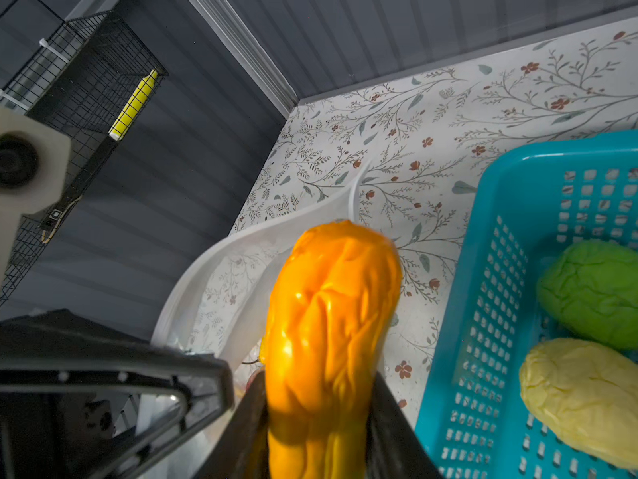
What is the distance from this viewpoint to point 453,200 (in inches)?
13.07

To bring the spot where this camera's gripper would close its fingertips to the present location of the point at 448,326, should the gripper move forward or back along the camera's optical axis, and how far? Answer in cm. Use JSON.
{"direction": "forward", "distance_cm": 8.9}

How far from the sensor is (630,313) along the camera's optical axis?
0.545ft

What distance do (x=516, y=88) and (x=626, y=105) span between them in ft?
0.363

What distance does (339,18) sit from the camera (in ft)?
1.602

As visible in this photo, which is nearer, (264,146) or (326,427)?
(326,427)

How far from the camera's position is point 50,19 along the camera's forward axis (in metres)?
0.395

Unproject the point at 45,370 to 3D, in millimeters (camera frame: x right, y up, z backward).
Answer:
(-83, -37, -83)

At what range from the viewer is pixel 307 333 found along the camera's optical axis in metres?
0.067

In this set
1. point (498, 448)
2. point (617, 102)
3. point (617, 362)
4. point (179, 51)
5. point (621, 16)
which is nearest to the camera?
point (617, 362)

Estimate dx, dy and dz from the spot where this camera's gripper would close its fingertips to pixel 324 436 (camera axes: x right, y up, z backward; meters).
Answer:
(0.002, 0.003, 0.028)

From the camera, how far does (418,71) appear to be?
467 mm

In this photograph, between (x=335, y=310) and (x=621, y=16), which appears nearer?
(x=335, y=310)

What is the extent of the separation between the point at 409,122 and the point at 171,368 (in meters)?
0.449

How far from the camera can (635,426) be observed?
5.80 inches

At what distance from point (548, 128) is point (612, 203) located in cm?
15.0

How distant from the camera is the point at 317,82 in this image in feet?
2.144

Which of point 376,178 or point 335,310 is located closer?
point 335,310

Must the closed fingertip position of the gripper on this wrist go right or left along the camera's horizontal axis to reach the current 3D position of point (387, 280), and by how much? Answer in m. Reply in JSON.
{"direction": "right", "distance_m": 0.020}

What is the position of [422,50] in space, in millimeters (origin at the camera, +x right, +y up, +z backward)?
(188, 320, -477)

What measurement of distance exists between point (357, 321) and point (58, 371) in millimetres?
93

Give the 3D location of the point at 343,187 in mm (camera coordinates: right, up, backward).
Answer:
(42, 85, -458)

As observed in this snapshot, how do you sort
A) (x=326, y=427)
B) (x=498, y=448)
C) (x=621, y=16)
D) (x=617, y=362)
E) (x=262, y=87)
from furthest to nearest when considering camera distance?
(x=262, y=87) > (x=621, y=16) > (x=498, y=448) > (x=617, y=362) > (x=326, y=427)

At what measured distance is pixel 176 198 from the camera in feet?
1.894

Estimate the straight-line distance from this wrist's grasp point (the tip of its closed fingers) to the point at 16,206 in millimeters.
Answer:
126

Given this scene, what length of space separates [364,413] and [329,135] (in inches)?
21.04

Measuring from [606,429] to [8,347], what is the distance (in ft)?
0.903
